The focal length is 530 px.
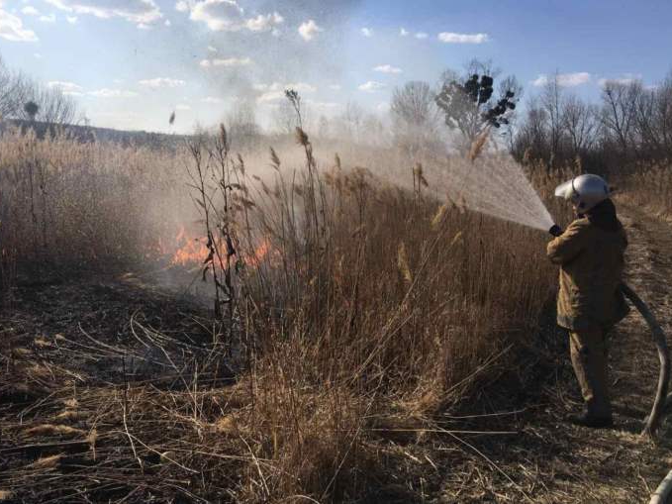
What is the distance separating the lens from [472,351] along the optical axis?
12.7 ft

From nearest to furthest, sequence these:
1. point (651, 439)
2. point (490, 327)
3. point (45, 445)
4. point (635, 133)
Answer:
point (45, 445), point (651, 439), point (490, 327), point (635, 133)

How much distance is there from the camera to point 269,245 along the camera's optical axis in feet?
14.4

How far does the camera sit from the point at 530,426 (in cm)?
353

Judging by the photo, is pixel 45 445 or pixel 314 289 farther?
pixel 314 289

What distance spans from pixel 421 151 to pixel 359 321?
3505 millimetres

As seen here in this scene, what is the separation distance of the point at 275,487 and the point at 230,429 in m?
0.53

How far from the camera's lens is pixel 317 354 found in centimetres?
324

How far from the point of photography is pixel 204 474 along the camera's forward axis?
8.91 feet

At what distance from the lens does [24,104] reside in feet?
111

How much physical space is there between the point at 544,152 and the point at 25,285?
17.4 m

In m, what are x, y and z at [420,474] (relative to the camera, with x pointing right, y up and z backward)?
(0.46, -1.21, -2.86)

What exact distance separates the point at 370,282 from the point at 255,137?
29.1ft

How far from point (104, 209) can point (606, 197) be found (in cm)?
698

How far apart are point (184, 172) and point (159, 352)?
623cm

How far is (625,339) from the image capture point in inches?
196

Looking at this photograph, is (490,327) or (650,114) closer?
(490,327)

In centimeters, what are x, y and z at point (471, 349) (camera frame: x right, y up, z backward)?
(100, -72, -387)

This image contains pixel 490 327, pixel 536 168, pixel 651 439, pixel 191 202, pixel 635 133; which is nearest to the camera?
pixel 651 439

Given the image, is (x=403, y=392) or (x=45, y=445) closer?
(x=45, y=445)

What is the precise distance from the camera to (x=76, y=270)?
668 cm

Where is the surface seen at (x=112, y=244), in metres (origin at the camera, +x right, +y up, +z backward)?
(-3.27, 0.12, -7.70)

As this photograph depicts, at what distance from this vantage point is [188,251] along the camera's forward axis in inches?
321
